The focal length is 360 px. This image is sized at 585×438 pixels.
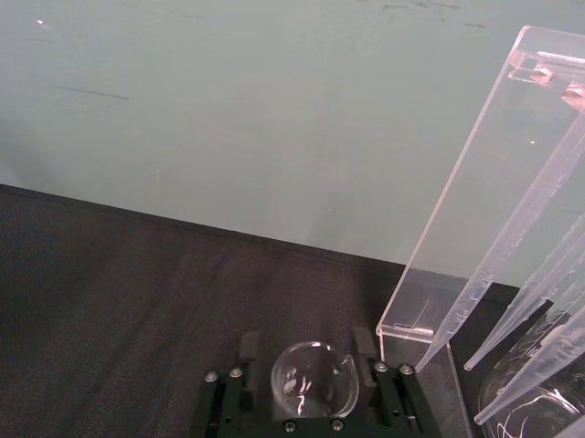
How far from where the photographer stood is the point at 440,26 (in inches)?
16.41

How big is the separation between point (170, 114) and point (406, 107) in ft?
1.119

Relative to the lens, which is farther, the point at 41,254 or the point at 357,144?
the point at 357,144

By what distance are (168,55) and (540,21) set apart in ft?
1.491

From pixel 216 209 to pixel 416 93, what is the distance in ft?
1.251

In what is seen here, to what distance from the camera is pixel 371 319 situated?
0.253m

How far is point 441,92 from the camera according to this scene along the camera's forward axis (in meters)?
0.462

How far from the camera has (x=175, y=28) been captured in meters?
0.460

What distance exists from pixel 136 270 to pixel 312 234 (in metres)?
0.430

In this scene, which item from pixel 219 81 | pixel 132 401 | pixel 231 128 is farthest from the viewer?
pixel 231 128

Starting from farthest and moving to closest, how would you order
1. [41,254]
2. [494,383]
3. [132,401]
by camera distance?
[41,254], [494,383], [132,401]

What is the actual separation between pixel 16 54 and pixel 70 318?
0.491 meters

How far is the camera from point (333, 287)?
10.65 inches

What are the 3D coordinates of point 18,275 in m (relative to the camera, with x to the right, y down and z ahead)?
(-0.183, 0.037, 0.240)

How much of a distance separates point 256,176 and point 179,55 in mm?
209

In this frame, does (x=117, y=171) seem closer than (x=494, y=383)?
No

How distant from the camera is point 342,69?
462 mm

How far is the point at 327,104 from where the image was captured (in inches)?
19.45

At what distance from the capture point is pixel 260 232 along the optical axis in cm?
67.4

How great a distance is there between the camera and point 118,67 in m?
0.505

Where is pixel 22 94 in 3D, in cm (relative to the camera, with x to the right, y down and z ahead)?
(-41.5, -19.4, 55.1)

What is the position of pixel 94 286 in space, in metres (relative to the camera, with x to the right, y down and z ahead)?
(-0.133, 0.045, 0.242)

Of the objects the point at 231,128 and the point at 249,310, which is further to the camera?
the point at 231,128
